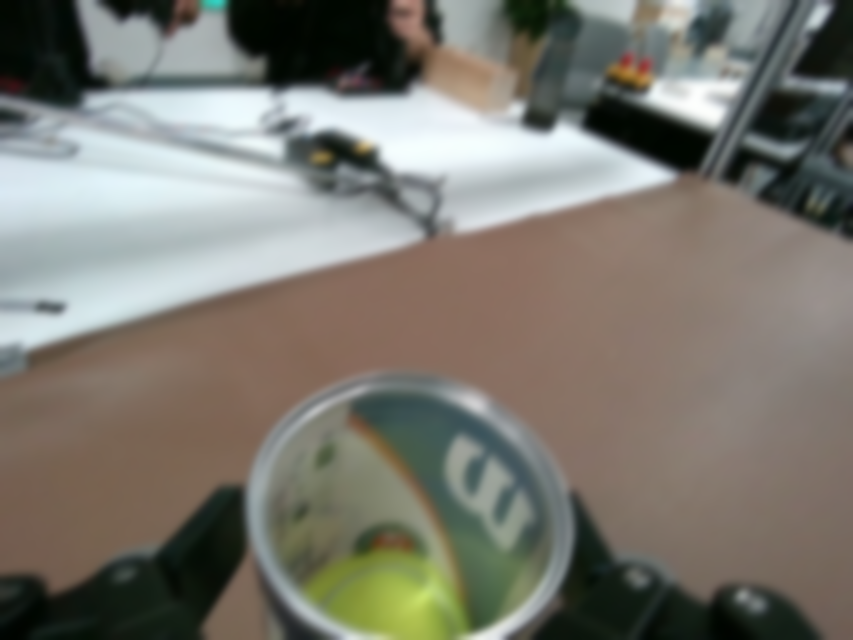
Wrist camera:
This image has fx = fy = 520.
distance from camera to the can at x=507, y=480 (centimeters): 15
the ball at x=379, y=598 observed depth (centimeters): 17
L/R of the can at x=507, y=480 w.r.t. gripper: right
